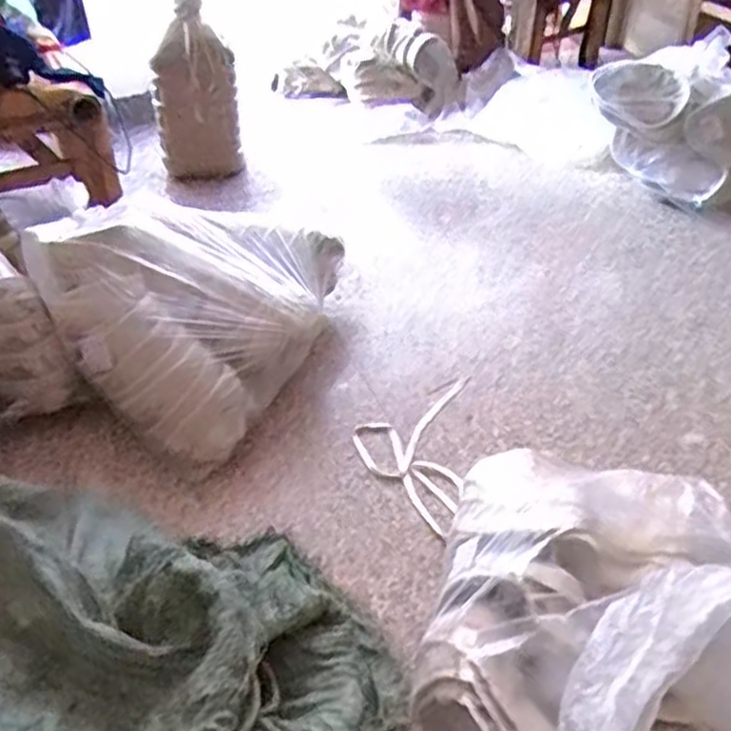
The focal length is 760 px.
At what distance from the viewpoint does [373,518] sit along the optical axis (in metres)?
1.06

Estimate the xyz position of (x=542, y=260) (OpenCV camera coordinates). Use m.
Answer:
(0.367, -0.217, 1.560)

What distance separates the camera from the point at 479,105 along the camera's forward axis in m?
2.06

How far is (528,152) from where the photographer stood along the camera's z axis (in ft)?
6.36

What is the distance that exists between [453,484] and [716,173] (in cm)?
101.6

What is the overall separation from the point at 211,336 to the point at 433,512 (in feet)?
1.37

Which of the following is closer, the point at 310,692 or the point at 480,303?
the point at 310,692

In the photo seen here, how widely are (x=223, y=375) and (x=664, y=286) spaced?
90.1 cm

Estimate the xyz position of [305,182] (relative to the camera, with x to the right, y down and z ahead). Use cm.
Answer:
(-15.0, -45.9, 188.8)

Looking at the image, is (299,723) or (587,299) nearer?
(299,723)

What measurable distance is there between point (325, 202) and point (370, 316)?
1.657 feet

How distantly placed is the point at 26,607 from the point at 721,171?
1.54 metres

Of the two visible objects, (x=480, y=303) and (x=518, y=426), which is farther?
(x=480, y=303)

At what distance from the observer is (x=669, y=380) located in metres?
1.27

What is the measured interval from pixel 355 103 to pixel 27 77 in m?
0.93

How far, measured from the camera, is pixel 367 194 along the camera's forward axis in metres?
1.85

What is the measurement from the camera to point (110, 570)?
0.90 m

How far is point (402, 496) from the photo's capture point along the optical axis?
1091 mm

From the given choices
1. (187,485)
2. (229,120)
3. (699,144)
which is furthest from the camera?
(229,120)

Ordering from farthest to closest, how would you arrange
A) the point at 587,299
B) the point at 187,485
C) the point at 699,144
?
the point at 699,144, the point at 587,299, the point at 187,485

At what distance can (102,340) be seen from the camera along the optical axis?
106.7 centimetres

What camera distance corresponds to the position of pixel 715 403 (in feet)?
4.02

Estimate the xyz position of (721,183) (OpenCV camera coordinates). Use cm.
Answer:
(77.4, -39.4, 161.9)
